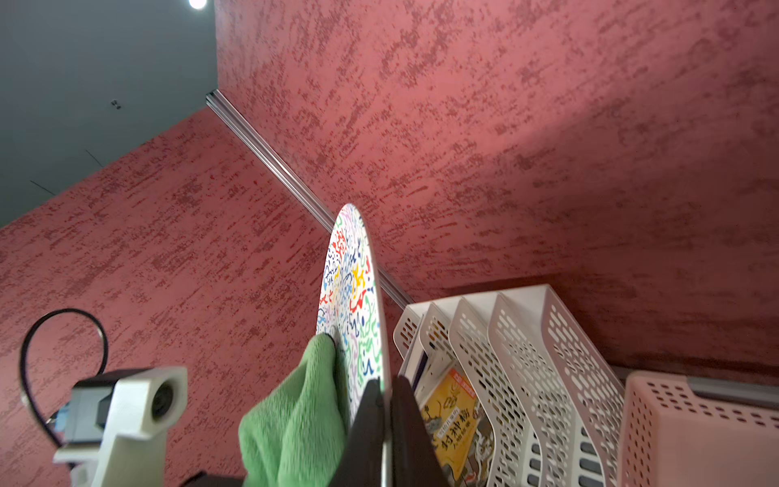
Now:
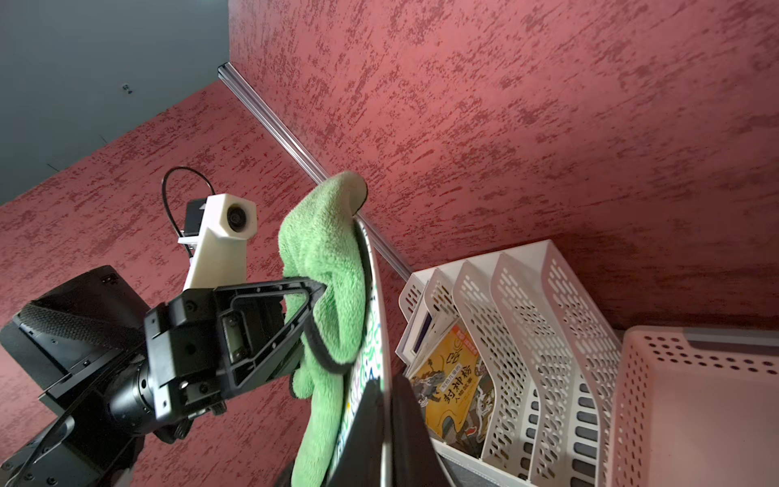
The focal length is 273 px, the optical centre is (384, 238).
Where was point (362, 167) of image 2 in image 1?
[355, 196]
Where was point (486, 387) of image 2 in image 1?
[484, 430]
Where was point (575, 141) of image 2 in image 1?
[573, 188]
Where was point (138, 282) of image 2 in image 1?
[117, 322]
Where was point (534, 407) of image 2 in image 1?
[535, 450]
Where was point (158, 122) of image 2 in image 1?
[142, 153]
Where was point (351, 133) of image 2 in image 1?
[343, 164]
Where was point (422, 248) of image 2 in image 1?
[417, 276]
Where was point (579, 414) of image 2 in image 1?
[582, 461]
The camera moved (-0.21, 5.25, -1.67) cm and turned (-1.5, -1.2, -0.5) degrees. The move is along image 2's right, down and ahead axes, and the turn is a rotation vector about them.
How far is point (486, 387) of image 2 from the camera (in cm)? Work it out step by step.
In image 1: (484, 430)
Lens distortion: small, but non-square pixels can throw off triangulation
Depth by eye ~ 53.9 cm
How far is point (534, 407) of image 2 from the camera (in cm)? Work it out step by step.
In image 1: (535, 450)
Lens distortion: small, but non-square pixels can throw off triangulation
Depth by eye ~ 53.3 cm
